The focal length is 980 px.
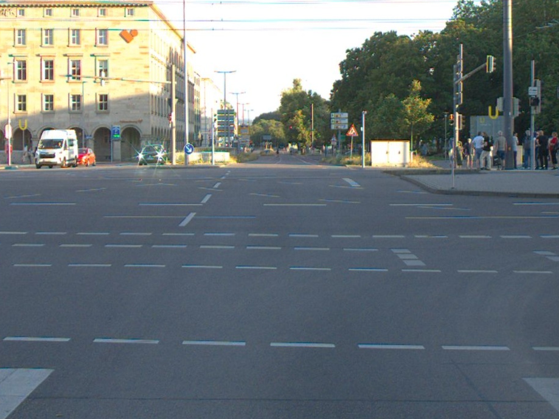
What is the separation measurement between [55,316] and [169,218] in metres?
10.3

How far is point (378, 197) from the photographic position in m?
25.0

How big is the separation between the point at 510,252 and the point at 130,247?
18.0 feet

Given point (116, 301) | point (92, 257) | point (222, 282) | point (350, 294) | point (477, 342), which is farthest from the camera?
point (92, 257)

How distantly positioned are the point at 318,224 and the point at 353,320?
30.4 feet

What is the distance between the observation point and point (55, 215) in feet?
65.2

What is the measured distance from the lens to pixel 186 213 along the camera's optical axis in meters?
20.7

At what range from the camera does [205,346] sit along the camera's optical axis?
767cm

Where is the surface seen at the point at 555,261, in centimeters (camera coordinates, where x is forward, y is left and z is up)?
(1311, -367, -66)

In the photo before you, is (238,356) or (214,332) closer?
(238,356)

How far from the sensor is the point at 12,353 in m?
7.32

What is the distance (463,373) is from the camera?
6981mm

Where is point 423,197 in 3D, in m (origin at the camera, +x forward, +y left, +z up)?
(24.80, -3.64, 0.29)

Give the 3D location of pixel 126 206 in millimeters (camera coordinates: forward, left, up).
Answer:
(22256, 3442, 63)

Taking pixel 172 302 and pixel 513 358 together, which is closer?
pixel 513 358

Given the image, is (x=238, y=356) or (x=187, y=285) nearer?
(x=238, y=356)

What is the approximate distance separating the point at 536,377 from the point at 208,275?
17.8ft

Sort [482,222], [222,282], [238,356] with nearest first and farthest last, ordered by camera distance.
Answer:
[238,356]
[222,282]
[482,222]

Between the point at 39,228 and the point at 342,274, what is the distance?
7.48 metres

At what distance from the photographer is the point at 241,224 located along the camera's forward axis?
1802 cm

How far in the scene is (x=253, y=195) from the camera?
85.8ft

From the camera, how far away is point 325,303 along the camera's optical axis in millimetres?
9776

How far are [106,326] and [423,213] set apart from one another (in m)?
12.8
